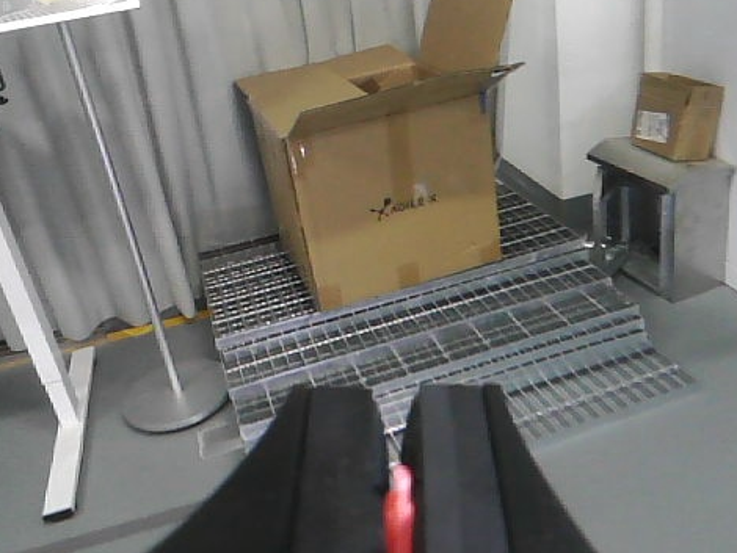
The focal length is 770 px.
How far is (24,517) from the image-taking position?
67.37 inches

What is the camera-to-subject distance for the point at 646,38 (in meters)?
2.145

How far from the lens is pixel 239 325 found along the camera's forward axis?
1.900 metres

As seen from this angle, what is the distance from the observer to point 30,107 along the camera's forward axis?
2.033m

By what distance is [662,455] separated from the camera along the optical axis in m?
1.598

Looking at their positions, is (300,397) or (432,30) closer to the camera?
(300,397)

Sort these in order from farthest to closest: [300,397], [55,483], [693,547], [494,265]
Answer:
[494,265], [55,483], [693,547], [300,397]

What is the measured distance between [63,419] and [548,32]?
168.1 cm

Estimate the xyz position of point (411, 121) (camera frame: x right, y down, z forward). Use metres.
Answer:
(0.097, -0.349, 1.720)

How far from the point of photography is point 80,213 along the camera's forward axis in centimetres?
216.6

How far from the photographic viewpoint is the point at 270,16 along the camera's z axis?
2.140 m

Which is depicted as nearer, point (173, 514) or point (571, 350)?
point (173, 514)

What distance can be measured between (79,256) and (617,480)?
5.069 feet

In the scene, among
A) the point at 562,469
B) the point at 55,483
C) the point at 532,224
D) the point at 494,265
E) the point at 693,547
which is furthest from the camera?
the point at 532,224

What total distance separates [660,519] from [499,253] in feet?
2.432

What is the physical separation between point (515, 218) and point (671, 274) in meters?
0.444

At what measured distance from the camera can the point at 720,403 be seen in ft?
5.597

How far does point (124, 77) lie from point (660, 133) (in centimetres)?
139.8

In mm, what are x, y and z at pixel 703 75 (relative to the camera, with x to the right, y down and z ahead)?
(873, -524, 1982)

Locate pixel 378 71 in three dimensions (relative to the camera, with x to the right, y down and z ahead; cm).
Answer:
(2.8, -55.8, 207.9)

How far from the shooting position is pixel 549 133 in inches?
95.64

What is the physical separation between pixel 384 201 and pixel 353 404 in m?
1.675

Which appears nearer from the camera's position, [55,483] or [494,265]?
[55,483]
